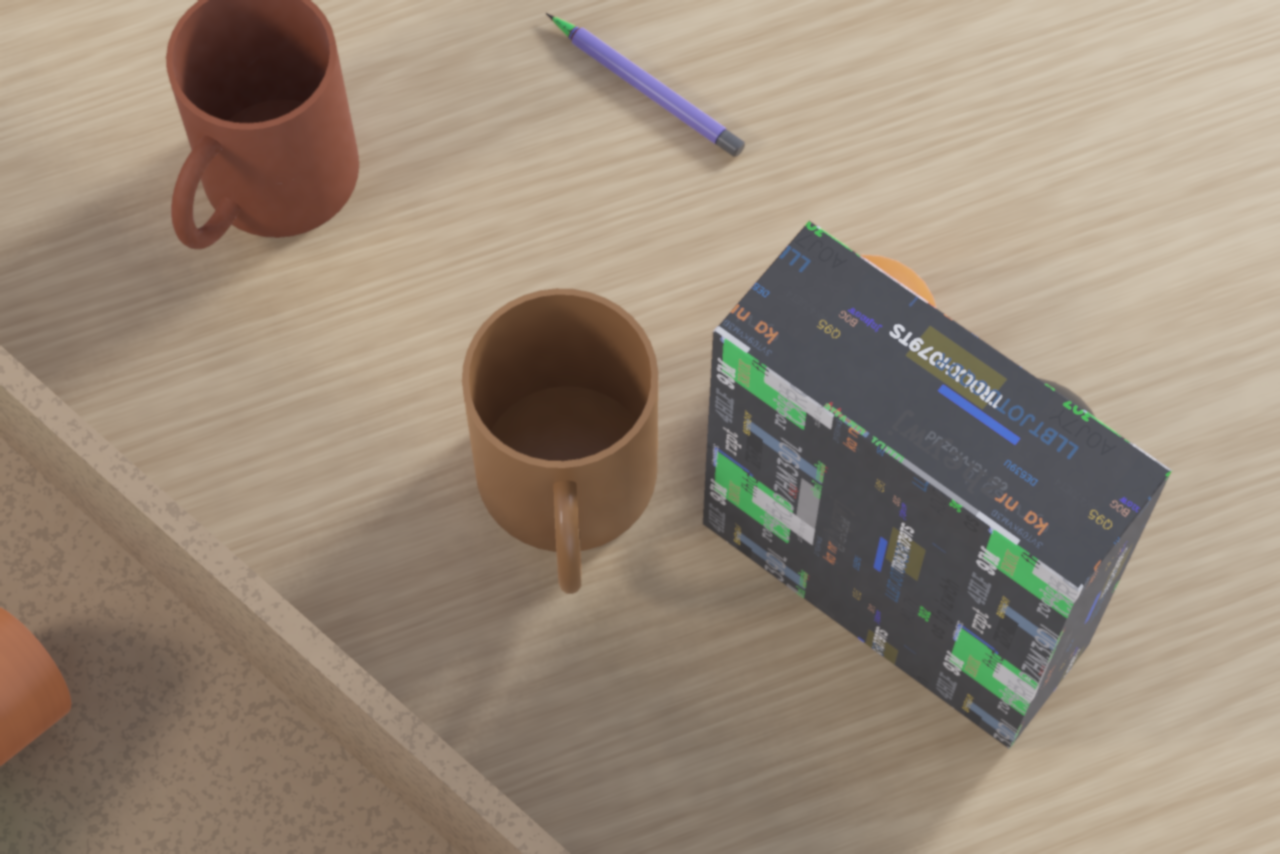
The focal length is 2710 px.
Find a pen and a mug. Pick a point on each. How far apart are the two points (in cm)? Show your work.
Pen: at (651, 87), depth ~ 131.1 cm
Mug: at (563, 408), depth ~ 125.0 cm
Difference across the image ~ 16.1 cm
Depth difference = 131.1 - 125.0 = 6.1 cm
Total distance = sqrt(difference across the image**2 + depth difference**2) = sqrt(16.1**2 + 6.1**2) = 17.2 cm
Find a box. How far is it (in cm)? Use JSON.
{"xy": [917, 482], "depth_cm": 102.1}
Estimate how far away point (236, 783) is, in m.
1.182
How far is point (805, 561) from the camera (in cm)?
117.6
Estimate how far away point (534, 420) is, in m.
1.248
